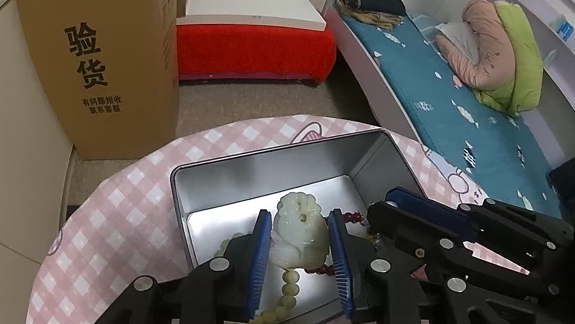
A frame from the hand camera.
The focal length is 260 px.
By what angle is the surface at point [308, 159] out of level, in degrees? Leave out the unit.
89

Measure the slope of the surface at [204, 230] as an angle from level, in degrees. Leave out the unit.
4

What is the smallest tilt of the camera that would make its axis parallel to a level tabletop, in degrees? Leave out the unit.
55

